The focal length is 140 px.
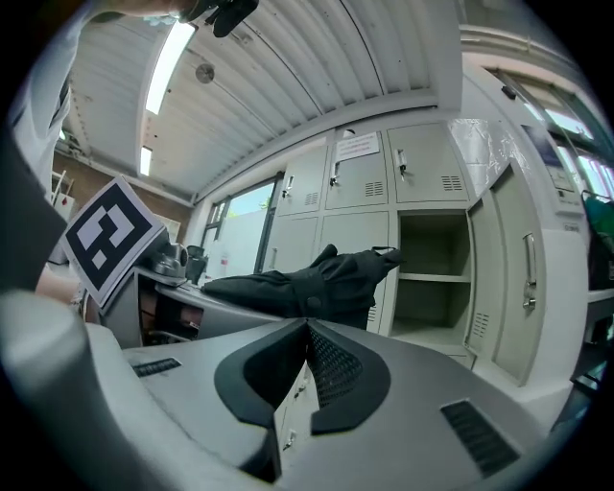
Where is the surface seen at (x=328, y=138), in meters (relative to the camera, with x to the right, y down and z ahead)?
(0.242, -1.155, 1.359)

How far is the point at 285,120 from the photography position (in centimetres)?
149.9

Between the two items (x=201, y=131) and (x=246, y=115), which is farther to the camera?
(x=201, y=131)

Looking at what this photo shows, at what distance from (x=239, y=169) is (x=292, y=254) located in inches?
94.53

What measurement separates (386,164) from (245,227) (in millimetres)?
2222

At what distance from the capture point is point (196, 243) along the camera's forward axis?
3.17 m

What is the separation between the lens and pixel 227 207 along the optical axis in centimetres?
297.1

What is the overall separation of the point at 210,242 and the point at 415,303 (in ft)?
12.14

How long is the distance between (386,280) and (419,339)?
0.785 feet

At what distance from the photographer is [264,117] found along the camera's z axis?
145.7 cm

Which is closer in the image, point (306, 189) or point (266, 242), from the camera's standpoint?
point (306, 189)

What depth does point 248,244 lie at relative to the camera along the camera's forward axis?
2.09 m

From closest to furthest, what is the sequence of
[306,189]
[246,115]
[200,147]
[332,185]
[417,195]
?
[417,195] < [332,185] < [306,189] < [246,115] < [200,147]

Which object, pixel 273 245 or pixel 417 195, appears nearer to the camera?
pixel 417 195

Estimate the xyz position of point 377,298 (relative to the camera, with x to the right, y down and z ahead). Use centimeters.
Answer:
(22.3, 16.9, 41.2)

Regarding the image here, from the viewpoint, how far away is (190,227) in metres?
3.41

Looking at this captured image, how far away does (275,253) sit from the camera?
705 mm

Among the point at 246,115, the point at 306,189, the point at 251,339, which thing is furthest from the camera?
the point at 246,115

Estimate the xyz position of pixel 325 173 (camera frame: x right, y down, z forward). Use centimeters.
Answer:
(9.5, -35.2, 66.5)

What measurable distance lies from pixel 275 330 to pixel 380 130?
85.1cm

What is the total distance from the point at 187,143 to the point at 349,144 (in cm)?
283.9

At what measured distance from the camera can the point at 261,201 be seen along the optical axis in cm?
225.6

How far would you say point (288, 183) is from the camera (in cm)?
80.0
